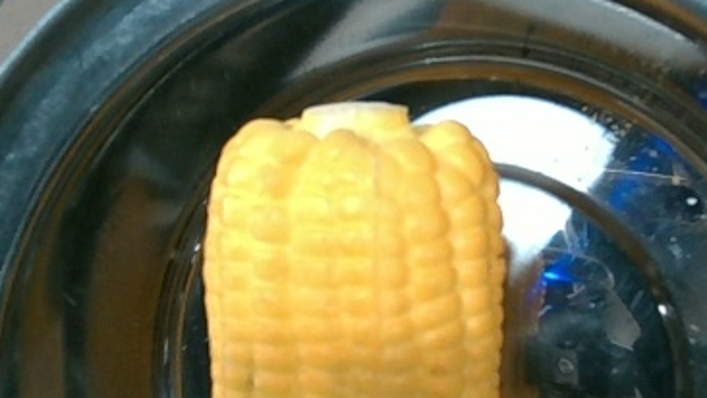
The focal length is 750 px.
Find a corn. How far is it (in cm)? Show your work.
Position in the image: (356, 246)
Edge pixels: (213, 376), (497, 376)
Size in pixels = 497 - 213 = 284 px
Physical size ≈ 4.8 cm
Distance = focal length × physical size / size in pixels = 750 × 4.8 / 284 = 12.7 cm
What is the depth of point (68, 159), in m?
0.173
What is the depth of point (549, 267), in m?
0.233
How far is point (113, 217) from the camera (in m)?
0.192
